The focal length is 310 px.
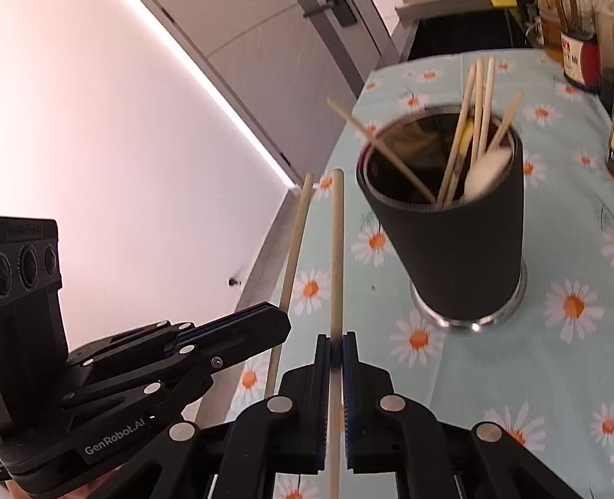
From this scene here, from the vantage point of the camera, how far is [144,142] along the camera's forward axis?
125.4 cm

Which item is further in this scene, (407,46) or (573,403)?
(407,46)

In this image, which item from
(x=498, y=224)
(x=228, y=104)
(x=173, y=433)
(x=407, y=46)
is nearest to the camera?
(x=173, y=433)

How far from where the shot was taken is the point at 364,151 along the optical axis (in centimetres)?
20.4

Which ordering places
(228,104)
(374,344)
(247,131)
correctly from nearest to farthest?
(374,344), (228,104), (247,131)

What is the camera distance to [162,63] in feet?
4.06

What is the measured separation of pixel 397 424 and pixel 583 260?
28.6 cm

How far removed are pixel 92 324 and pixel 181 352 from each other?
1.35m

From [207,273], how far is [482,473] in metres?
1.64

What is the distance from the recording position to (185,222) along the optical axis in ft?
4.82

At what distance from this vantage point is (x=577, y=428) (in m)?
0.14

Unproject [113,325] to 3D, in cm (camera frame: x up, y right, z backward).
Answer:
(-32.5, -87.9, -118.4)

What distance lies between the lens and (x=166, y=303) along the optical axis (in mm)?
1401

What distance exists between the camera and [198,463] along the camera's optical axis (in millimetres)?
61

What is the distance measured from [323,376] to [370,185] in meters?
0.13

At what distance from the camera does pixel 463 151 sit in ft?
0.63

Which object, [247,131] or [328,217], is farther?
[247,131]

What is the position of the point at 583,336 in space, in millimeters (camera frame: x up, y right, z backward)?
(-72, 237, -182)

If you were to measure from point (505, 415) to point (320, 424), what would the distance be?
21.6cm

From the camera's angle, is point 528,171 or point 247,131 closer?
point 528,171

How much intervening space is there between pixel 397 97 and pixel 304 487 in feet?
2.04

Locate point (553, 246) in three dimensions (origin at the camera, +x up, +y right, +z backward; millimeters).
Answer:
(7, 243, -240)

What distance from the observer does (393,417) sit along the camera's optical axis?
0.07 m
